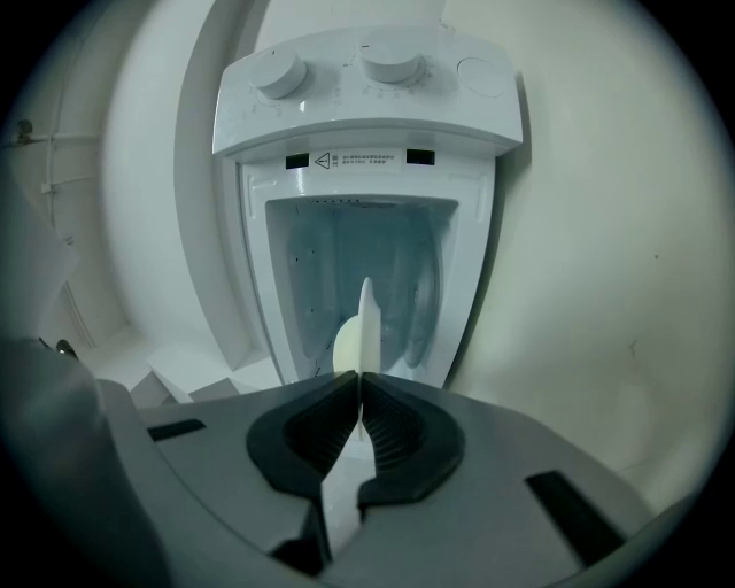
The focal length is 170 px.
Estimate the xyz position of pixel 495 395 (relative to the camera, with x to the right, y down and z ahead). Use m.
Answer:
(0.120, 0.097, 0.125)

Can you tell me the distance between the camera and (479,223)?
0.13 meters

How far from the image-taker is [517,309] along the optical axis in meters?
0.12

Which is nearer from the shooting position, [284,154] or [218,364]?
[284,154]

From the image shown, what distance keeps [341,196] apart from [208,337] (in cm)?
77.3

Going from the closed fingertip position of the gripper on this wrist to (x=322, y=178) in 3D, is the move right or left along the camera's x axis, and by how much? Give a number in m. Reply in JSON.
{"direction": "left", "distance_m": 0.030}

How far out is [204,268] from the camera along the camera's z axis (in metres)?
0.48

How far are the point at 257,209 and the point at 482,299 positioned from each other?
25.1cm

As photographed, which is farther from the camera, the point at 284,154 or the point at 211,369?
the point at 211,369

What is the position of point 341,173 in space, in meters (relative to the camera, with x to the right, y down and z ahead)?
(-0.020, -0.096, 0.126)

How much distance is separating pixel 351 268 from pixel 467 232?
0.34 m

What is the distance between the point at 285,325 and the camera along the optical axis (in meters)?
0.20

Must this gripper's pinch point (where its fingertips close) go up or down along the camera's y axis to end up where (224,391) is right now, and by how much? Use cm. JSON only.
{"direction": "down", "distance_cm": 39.7}

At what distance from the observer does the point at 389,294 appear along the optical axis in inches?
18.16

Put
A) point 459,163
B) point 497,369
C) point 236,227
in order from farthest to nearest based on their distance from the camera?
point 236,227 → point 497,369 → point 459,163

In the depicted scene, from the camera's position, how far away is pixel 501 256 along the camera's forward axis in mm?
139

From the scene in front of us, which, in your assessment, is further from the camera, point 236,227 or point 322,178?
point 236,227

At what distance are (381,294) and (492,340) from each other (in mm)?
332

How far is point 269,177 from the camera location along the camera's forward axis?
13.1cm

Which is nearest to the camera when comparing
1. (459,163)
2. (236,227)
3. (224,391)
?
(459,163)

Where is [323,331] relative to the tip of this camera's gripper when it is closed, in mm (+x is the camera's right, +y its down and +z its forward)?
(-90, 38, 273)

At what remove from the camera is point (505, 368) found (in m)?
0.12

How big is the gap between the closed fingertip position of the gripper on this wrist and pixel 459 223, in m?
0.14

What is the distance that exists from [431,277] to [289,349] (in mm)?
204

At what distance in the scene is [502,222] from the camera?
134 millimetres

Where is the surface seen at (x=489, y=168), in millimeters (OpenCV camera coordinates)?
(101, -101, 107)

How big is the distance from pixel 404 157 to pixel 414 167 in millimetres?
10
